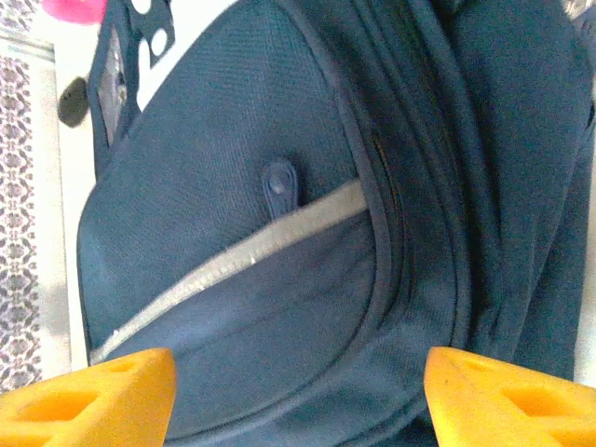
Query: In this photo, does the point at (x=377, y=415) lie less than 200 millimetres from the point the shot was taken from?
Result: yes
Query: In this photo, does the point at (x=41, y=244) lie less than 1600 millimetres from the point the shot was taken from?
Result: yes
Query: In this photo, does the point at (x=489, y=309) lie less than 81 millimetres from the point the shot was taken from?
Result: no
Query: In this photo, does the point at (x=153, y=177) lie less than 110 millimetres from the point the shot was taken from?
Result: no
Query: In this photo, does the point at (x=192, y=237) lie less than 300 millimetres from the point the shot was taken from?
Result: yes
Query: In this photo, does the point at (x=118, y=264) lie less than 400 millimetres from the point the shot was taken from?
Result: yes
